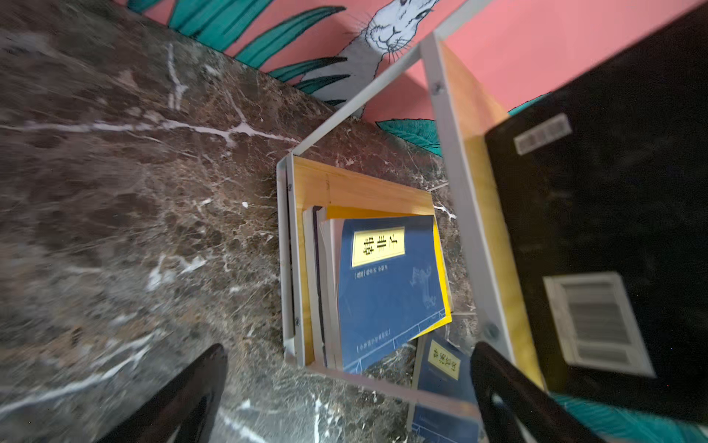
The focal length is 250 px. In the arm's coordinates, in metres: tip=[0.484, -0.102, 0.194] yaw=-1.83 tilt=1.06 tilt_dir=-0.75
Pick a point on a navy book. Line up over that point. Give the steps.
Navy book: at (389, 303)
Going straight down, the gripper lands at: (215, 343)
Gap right in the image ≈ 0.140 m
Gap up in the image ≈ 0.032 m
Image right, in the arm's axes = (cos(yaw), sin(yaw)) = (cos(-1.83), sin(-1.83)) = (-0.256, -0.967)
Image up, in the arm's axes = (-sin(yaw), cos(yaw)) = (0.967, -0.256)
Move = gap right × image right + gap up × image up = 0.140 × (-0.256, -0.967) + 0.032 × (0.967, -0.256) = (-0.005, -0.144) m
New position = tip + move = (0.484, -0.102) + (-0.005, -0.144) = (0.479, -0.246) m
Distance to move = √((-0.005)² + (-0.144)²) = 0.144 m
Lined up to begin with (within 0.02 m)? 0.144 ≥ 0.02, so no
